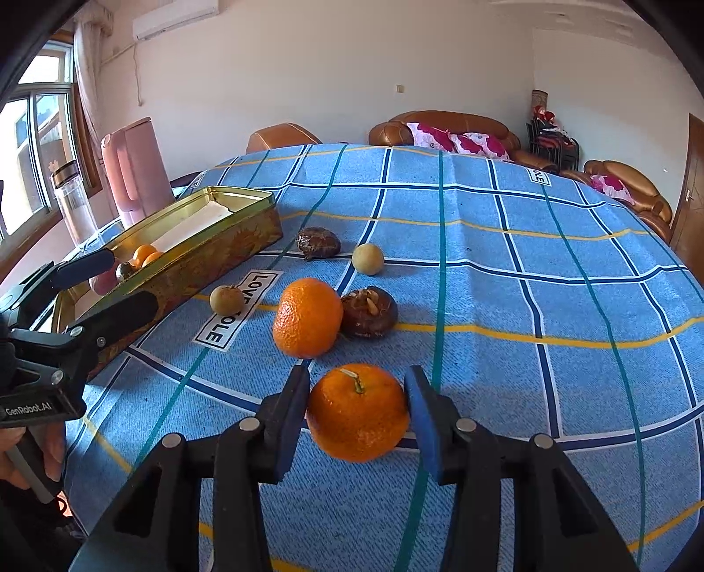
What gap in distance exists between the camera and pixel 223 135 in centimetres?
186.7

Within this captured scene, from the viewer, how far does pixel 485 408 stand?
4.99 inches

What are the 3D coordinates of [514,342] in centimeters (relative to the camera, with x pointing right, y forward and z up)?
(10.7, 15.9, -2.7)

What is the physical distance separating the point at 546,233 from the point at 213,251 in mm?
359

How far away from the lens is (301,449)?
0.392 feet

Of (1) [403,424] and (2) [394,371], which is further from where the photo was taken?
(2) [394,371]

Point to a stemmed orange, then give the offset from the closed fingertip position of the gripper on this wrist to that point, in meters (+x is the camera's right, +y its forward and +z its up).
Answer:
(357, 414), offset (0.000, -0.032, -0.006)

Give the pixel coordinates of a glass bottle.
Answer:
[73, 203]

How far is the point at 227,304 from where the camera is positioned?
18.8cm

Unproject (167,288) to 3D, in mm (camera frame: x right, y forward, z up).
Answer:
(-168, 200, 13)

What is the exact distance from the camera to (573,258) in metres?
0.215

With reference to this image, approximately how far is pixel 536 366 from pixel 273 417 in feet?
0.514

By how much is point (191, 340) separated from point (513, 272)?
0.278 meters

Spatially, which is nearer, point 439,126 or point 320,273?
point 320,273

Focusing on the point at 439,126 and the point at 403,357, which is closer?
the point at 403,357

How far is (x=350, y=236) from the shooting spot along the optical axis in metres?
0.275

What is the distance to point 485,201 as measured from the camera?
29.8 centimetres

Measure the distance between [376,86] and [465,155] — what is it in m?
2.581

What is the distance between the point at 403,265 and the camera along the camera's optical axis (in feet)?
0.757
